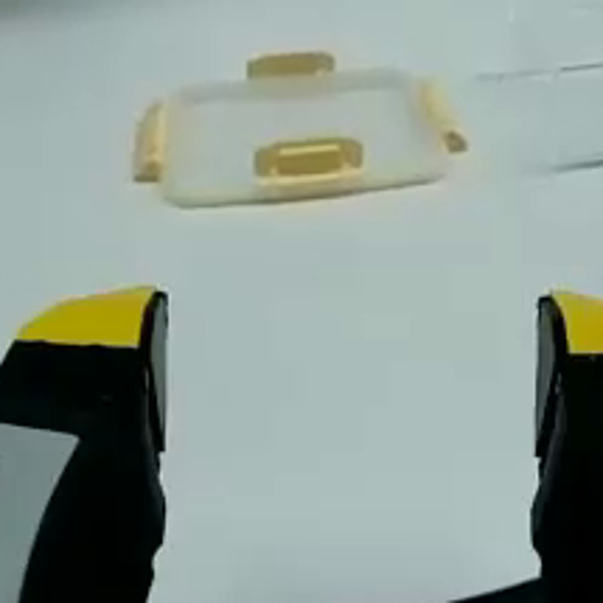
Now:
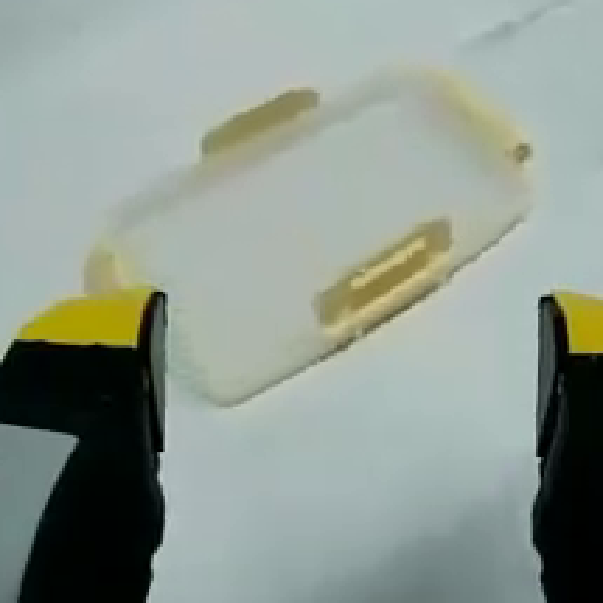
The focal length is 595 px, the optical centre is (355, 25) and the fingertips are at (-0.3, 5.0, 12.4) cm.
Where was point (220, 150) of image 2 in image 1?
[258, 76]
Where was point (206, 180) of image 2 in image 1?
[243, 94]
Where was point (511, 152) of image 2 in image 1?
[445, 138]
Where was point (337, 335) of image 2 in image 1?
[268, 188]
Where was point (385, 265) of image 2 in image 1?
[305, 149]
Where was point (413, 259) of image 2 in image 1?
[328, 157]
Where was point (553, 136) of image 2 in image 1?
[495, 145]
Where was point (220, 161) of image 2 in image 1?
[256, 85]
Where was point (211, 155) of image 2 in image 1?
[252, 79]
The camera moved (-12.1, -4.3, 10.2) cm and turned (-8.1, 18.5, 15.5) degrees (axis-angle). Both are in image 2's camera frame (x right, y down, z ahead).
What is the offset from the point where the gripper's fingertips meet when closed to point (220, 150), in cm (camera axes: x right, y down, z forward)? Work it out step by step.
Match in image 1: (258, 76)
Lens distortion: small
Without the rotation = (258, 76) rotated by (8.1, -18.5, -15.5) degrees = (53, 48)
Parallax in x = 53 - 220 = -167 px
Pixels from centre = 53 - 355 = -302 px
Depth = (focal length · move right - pixels from centre · move ahead) / parallax = (595 · (-12.1) - (-302) · 10.2) / (-167) = (-7199.5 - (-3080.4)) / (-167) = -4119.1 / (-167) = 24.7 cm
Right of the camera ≈ -5.8 cm
Down from the camera ≈ 5.4 cm
From the fingertips = (right, down, depth) - fingertips = (-5.8, 5.4, 24.7) - (-0.3, 5.0, 12.4) = (-5.5, 0.4, 12.3) cm
Would closing now pinch that exact spot? no
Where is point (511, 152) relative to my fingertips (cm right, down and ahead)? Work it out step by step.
Match in image 1: (445, 138)
Lens distortion: small
Without the rotation = (445, 138) rotated by (8.1, -18.5, -15.5) degrees = (269, 51)
Parallax in x = 269 - 511 = -242 px
Pixels from centre = 269 - 355 = -86 px
Depth = (focal length · move right - pixels from centre · move ahead) / parallax = (595 · (-12.1) - (-86) · 10.2) / (-242) = (-7199.5 - (-877.2)) / (-242) = -6322.3 / (-242) = 26.1 cm
Right of the camera ≈ 7.1 cm
Down from the camera ≈ 5.8 cm
From the fingertips = (right, down, depth) - fingertips = (7.1, 5.8, 26.1) - (-0.3, 5.0, 12.4) = (7.4, 0.8, 13.7) cm
Would closing now pinch that exact spot? no
